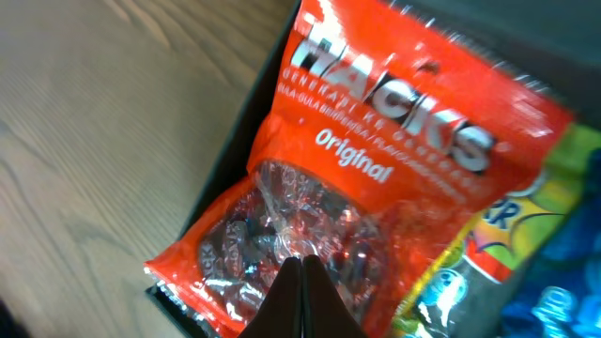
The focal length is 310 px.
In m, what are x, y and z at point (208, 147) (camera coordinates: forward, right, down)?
(0.243, -0.072, -0.016)

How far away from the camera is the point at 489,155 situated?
11.1cm

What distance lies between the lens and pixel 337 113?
0.388 ft

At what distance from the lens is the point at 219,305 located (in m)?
0.130

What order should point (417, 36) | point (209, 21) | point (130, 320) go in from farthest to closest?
point (130, 320)
point (209, 21)
point (417, 36)

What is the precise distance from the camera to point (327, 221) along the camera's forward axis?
4.66 inches

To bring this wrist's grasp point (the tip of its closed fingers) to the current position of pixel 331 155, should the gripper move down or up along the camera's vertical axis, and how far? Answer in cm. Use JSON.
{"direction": "up", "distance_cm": 4.0}

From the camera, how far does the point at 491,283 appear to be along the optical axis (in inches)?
5.91

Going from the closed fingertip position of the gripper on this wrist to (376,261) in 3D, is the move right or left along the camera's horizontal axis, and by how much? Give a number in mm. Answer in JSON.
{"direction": "right", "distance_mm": 29}

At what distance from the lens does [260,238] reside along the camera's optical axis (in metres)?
0.128

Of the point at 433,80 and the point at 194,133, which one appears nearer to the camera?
the point at 433,80

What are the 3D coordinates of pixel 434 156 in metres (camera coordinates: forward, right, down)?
(0.112, 0.050, -0.004)

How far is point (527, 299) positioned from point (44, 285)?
0.447m

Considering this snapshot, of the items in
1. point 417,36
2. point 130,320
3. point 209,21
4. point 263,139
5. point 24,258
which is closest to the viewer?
point 417,36

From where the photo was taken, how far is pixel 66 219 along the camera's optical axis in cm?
32.4

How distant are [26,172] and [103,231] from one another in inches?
6.03

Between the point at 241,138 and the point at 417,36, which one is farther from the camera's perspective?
the point at 241,138

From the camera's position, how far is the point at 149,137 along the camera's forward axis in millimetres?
270

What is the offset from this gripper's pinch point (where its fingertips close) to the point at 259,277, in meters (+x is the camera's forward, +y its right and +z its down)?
(0.033, -0.016, 0.011)

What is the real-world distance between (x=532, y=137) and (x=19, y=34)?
51.0cm

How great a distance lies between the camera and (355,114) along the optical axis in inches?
4.59

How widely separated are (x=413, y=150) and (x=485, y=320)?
0.348ft

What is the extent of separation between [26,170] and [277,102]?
1.270 feet

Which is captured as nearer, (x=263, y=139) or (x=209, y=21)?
(x=263, y=139)

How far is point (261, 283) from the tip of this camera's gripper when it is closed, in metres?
0.038

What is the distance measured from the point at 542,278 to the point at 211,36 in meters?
0.258

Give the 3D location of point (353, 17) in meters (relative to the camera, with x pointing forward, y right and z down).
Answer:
(0.115, 0.021, -0.057)
